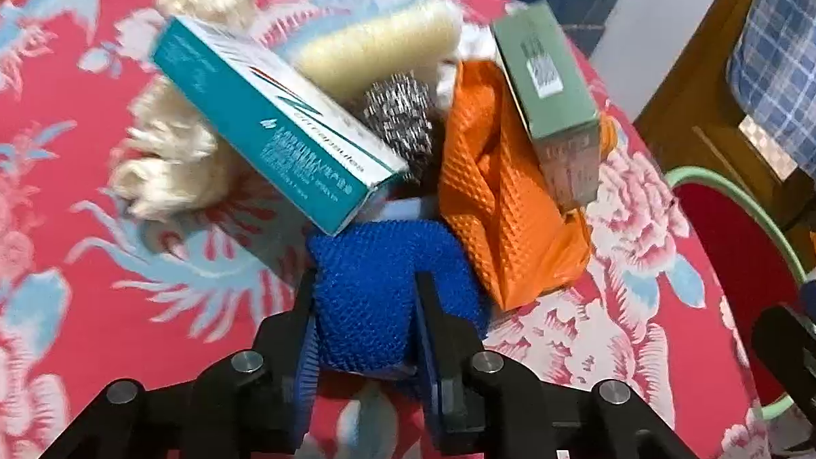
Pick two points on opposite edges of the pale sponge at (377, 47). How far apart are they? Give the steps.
Physical size ≈ 2.8 cm
Edges: (367, 20), (389, 76)
Size in pixels = sqrt((389 - 367)^2 + (76 - 20)^2) = 60 px
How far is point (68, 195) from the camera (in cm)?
15.1
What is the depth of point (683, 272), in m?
0.20
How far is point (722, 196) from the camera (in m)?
0.32
